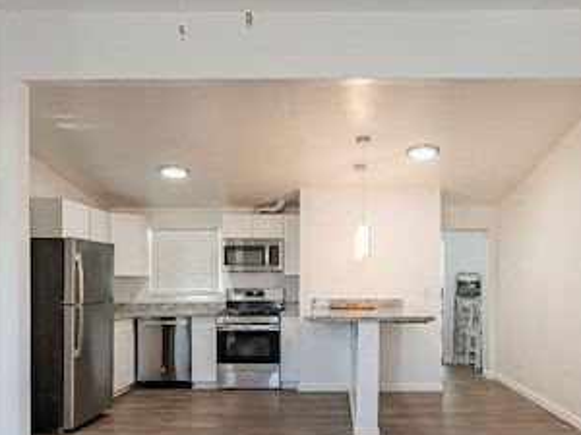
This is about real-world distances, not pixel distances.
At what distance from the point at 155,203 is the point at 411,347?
3.52 metres

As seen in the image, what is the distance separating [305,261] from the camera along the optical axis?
6973 millimetres

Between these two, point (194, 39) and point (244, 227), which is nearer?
point (194, 39)

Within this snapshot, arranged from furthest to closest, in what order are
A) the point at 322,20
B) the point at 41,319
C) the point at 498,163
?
the point at 498,163 → the point at 41,319 → the point at 322,20

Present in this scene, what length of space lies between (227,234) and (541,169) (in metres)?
3.57

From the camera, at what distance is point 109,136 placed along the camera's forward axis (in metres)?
5.86

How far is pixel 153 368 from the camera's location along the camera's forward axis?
7164 mm

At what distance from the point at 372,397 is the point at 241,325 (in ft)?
8.19

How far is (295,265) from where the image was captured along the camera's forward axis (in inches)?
291

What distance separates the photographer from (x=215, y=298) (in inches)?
298

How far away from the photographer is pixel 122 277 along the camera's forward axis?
740 cm

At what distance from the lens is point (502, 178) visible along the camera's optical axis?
6.73m

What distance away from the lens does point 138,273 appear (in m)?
7.37

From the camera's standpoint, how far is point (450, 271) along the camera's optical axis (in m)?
9.88

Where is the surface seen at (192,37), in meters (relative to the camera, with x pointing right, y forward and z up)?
(-0.53, 3.59, 0.98)

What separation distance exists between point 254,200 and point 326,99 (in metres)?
2.70

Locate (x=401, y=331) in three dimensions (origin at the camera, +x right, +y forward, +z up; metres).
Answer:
(1.28, 6.87, -1.32)

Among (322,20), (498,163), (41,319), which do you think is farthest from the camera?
(498,163)

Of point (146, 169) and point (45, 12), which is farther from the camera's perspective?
point (146, 169)

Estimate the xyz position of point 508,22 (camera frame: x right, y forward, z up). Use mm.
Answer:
(1214, 3469, 1069)

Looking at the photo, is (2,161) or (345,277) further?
(345,277)

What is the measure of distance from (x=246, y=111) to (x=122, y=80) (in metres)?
1.76

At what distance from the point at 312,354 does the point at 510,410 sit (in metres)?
2.29
